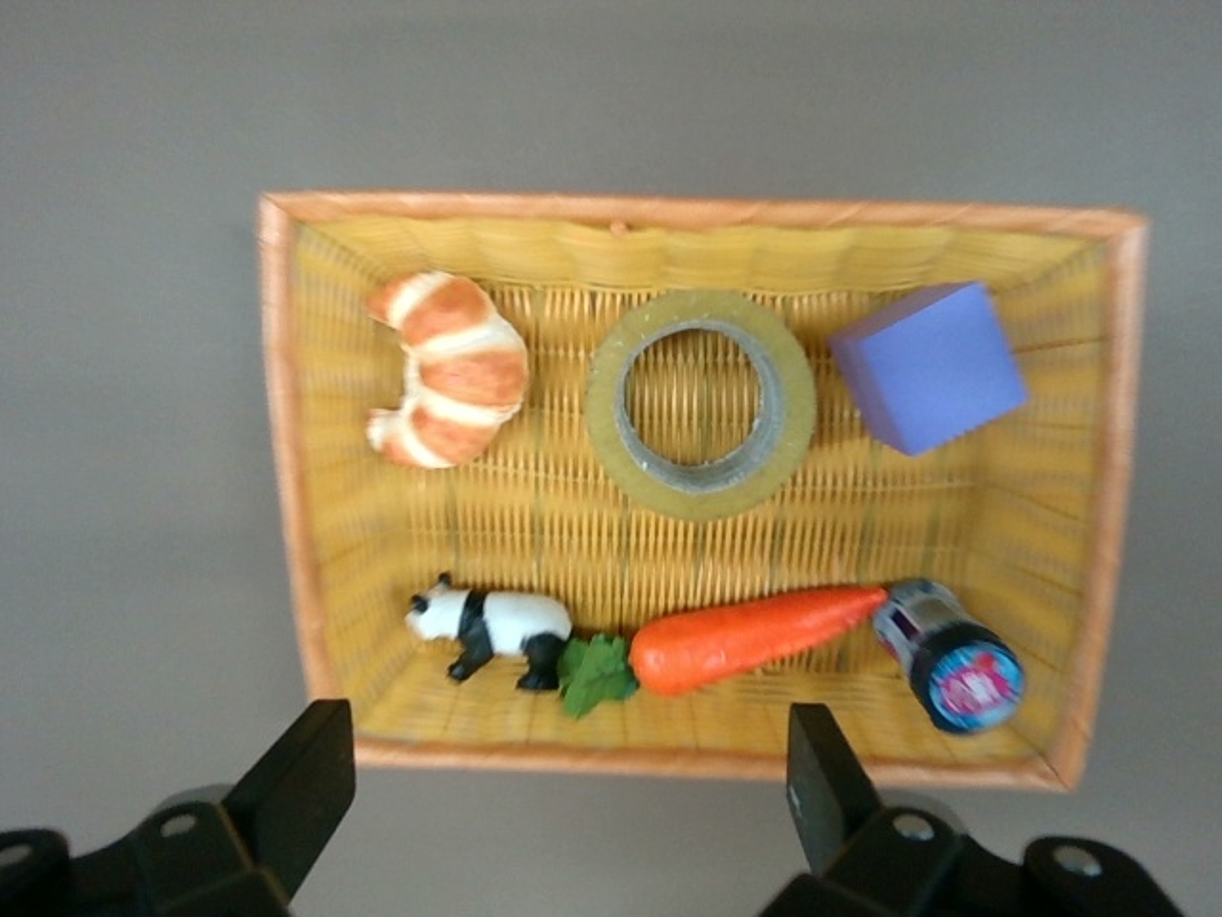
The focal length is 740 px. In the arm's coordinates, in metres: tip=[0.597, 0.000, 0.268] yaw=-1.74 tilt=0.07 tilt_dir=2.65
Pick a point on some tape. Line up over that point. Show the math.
Tape: pixel (718, 488)
Going straight down, the gripper lands at: (609, 505)
Gap right in the image ~ 0.056 m
Gap up in the image ~ 0.019 m
Image right, in the arm's axes = (cos(yaw), sin(yaw)) = (cos(-1.74), sin(-1.74)) = (-0.168, -0.986)
Image up, in the arm's axes = (-sin(yaw), cos(yaw)) = (0.986, -0.168)
Move = gap right * image right + gap up * image up = 0.056 * (-0.168, -0.986) + 0.019 * (0.986, -0.168) = (0.009, -0.058) m
Goal = tip + move = (0.597, 0.000) + (0.009, -0.058) = (0.606, -0.058) m
Length of the move = sqrt(0.009**2 + (-0.058)**2) = 0.059 m
Already lined up (within 0.02 m)? 0.059 >= 0.02, so no
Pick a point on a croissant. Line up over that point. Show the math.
Croissant: pixel (464, 371)
Going straight down, the gripper lands at: (609, 505)
Gap right in the image ~ -0.065 m
Gap up in the image ~ 0.078 m
Image right, in the arm's axes = (cos(yaw), sin(yaw)) = (cos(-1.74), sin(-1.74)) = (-0.168, -0.986)
Image up, in the arm's axes = (-sin(yaw), cos(yaw)) = (0.986, -0.168)
Move = gap right * image right + gap up * image up = -0.065 * (-0.168, -0.986) + 0.078 * (0.986, -0.168) = (0.088, 0.051) m
Goal = tip + move = (0.597, 0.000) + (0.088, 0.051) = (0.685, 0.051) m
Length of the move = sqrt(0.088**2 + 0.051**2) = 0.102 m
Already lined up (within 0.02 m)? 0.102 >= 0.02, so no
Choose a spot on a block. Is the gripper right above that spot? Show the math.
Block: pixel (927, 363)
Going straight down, the gripper lands at: (609, 505)
Gap right in the image ~ 0.148 m
Gap up in the image ~ 0.078 m
Image right, in the arm's axes = (cos(yaw), sin(yaw)) = (cos(-1.74), sin(-1.74)) = (-0.168, -0.986)
Image up, in the arm's axes = (-sin(yaw), cos(yaw)) = (0.986, -0.168)
Move = gap right * image right + gap up * image up = 0.148 * (-0.168, -0.986) + 0.078 * (0.986, -0.168) = (0.052, -0.159) m
Goal = tip + move = (0.597, 0.000) + (0.052, -0.159) = (0.649, -0.159) m
Length of the move = sqrt(0.052**2 + (-0.159)**2) = 0.167 m
Lined up (within 0.02 m)? 0.167 >= 0.02, so no
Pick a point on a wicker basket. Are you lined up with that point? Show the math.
Wicker basket: pixel (1007, 514)
Going straight down, the gripper lands at: (609, 505)
Gap right in the image ~ 0.215 m
Gap up in the image ~ -0.005 m
Image right, in the arm's axes = (cos(yaw), sin(yaw)) = (cos(-1.74), sin(-1.74)) = (-0.168, -0.986)
Image up, in the arm's axes = (-sin(yaw), cos(yaw)) = (0.986, -0.168)
Move = gap right * image right + gap up * image up = 0.215 * (-0.168, -0.986) + (-0.005) * (0.986, -0.168) = (-0.041, -0.211) m
Goal = tip + move = (0.597, 0.000) + (-0.041, -0.211) = (0.556, -0.211) m
Length of the move = sqrt((-0.041)**2 + (-0.211)**2) = 0.215 m
Lined up (within 0.02 m)? 0.215 >= 0.02, so no
